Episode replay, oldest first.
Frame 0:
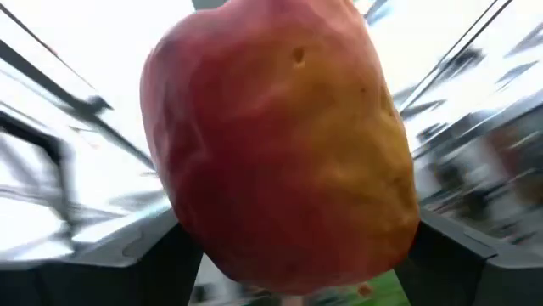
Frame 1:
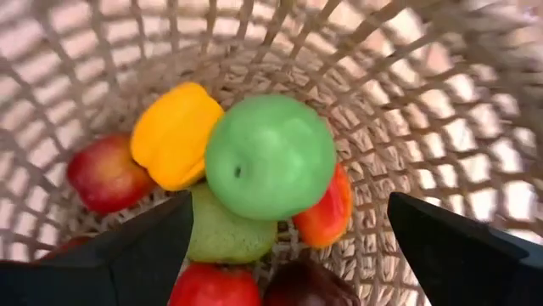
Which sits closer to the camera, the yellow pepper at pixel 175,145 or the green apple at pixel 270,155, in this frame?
the green apple

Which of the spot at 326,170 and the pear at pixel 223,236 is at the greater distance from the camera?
the pear at pixel 223,236

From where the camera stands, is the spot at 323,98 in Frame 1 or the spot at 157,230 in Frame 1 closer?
the spot at 157,230 in Frame 1

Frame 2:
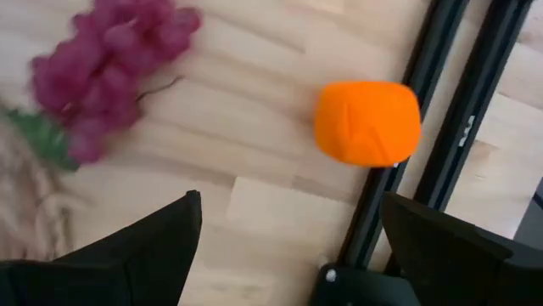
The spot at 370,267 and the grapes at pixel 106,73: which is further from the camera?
the spot at 370,267

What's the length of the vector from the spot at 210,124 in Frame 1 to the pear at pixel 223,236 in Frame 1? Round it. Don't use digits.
eight centimetres

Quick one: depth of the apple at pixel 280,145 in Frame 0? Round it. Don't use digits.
seven centimetres

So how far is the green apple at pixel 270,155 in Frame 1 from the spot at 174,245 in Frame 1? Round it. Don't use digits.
eight centimetres

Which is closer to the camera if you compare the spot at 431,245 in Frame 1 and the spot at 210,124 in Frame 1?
the spot at 431,245 in Frame 1

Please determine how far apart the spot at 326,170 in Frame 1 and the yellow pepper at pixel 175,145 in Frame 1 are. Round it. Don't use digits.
eleven centimetres

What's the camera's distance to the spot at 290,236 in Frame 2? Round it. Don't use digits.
twenty-six centimetres

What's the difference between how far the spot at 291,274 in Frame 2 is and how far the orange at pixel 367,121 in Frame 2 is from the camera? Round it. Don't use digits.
nine centimetres

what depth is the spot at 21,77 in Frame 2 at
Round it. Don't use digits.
nineteen centimetres

